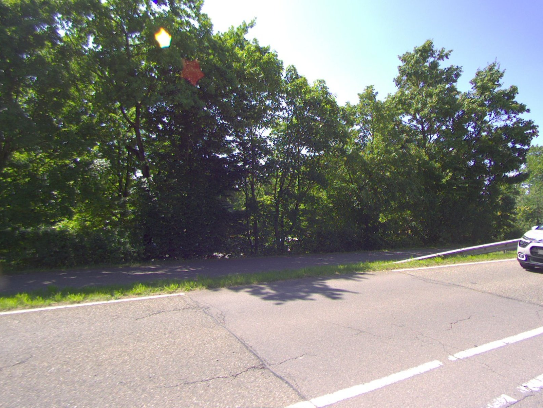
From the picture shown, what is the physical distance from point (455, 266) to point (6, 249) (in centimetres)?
1256

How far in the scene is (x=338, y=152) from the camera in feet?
48.8

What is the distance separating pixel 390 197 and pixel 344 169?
3330 millimetres

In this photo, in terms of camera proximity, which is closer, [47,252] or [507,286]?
[507,286]

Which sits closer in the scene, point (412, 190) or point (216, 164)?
point (216, 164)

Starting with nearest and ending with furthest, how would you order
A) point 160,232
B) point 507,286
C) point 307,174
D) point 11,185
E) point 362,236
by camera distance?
point 507,286 → point 11,185 → point 160,232 → point 307,174 → point 362,236

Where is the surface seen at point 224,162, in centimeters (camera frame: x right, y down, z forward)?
(-192, -162, 1351)

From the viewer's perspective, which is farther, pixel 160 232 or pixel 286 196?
pixel 286 196

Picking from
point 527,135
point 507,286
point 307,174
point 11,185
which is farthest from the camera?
point 527,135

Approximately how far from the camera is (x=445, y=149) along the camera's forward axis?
20.6 meters

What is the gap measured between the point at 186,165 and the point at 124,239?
11.8 ft

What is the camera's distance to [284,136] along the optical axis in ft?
46.6

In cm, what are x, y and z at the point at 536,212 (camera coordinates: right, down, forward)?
(2108, 63, 2696)

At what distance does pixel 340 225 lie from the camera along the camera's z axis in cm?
1612

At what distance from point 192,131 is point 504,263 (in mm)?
9956

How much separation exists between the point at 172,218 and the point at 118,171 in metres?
8.06

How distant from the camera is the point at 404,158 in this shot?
17508 mm

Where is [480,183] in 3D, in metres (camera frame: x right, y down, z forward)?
(12.38, -1.17, 20.01)

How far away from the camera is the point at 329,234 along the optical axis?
15.5m

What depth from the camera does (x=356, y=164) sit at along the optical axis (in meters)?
16.0

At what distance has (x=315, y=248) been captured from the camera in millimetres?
15239

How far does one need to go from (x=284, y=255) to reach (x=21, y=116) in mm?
8936

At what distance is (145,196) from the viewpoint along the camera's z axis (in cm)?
1156
